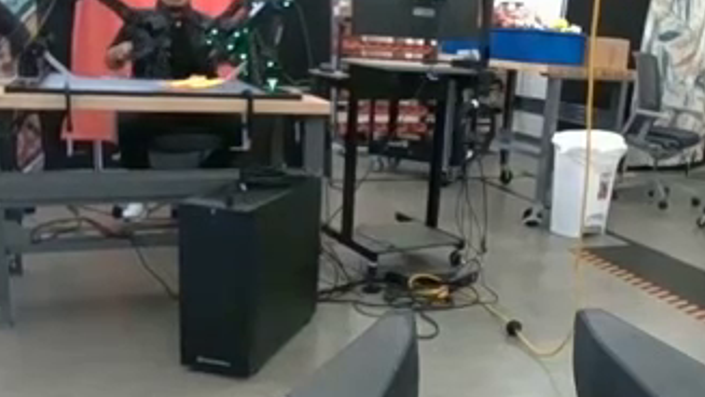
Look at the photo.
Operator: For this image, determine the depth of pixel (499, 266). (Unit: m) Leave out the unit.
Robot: 3.085
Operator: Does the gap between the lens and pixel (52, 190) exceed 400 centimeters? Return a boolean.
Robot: False
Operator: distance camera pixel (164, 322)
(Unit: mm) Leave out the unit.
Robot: 2427
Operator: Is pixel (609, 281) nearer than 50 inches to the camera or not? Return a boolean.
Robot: False
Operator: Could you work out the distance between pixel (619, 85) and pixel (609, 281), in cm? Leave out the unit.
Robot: 105.9
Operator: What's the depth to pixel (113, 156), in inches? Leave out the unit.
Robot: 110.0
